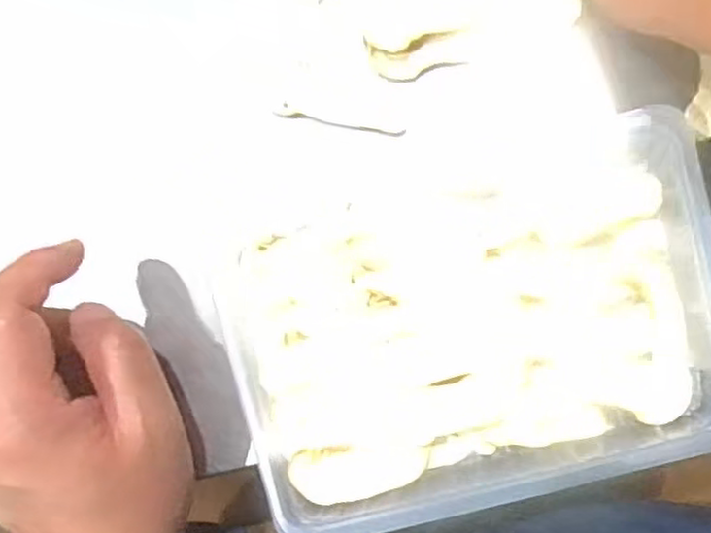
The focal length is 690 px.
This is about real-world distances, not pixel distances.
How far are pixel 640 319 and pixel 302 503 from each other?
0.17 metres

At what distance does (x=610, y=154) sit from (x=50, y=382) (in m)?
0.24

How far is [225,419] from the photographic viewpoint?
32.1 cm

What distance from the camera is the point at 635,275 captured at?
28.7 cm

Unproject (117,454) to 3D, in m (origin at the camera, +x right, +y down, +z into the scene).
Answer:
(-0.088, 0.073, 0.278)

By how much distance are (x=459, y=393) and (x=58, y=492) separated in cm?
15.5

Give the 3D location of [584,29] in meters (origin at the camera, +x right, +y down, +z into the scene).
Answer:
(0.101, -0.103, 0.304)

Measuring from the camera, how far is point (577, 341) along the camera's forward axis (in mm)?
289

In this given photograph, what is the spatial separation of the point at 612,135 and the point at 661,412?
0.13 metres

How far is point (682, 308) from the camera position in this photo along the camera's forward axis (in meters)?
0.28

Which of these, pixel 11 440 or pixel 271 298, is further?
pixel 271 298

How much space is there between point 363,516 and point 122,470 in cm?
9.6

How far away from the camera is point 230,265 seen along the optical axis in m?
0.31

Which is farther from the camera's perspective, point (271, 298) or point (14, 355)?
point (271, 298)

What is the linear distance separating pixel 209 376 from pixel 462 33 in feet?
0.62

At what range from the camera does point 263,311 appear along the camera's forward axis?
0.995 feet

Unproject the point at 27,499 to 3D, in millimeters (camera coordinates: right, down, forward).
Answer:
(-116, 86, 270)

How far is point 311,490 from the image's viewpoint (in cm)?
29.3

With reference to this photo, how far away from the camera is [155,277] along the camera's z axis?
13.21 inches

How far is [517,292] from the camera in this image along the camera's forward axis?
291 mm
